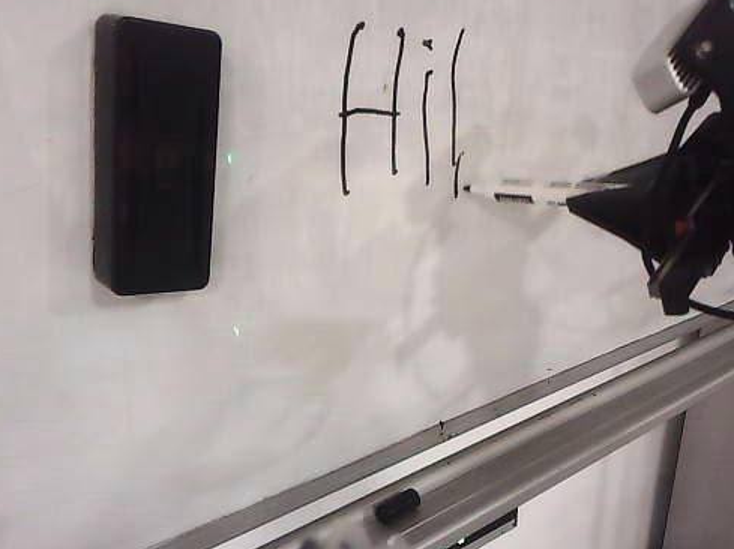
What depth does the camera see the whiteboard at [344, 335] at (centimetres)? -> 45.2 centimetres
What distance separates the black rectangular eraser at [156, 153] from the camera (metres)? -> 0.319 metres
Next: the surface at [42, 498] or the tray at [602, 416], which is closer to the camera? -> The surface at [42, 498]
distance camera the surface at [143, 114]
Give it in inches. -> 12.2 inches
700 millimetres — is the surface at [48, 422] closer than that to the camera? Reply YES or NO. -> YES
